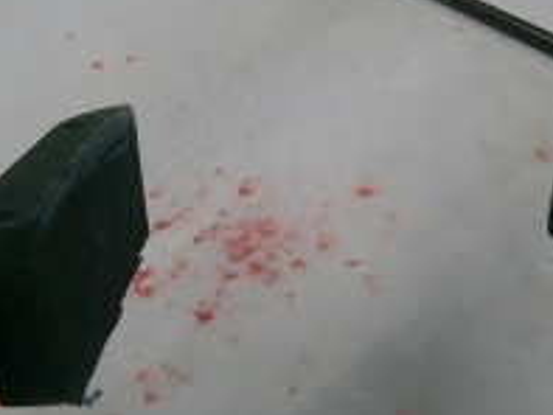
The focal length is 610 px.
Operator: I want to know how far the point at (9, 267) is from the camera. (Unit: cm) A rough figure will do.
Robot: ~7cm
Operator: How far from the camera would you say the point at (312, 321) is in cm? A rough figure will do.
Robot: ~14cm
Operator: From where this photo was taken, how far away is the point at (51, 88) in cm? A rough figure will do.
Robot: ~21cm
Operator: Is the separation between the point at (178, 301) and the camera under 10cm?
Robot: nope
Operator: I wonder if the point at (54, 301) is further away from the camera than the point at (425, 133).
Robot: nope
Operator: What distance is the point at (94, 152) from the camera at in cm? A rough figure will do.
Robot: ~9cm
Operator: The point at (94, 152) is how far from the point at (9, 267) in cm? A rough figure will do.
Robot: ~2cm
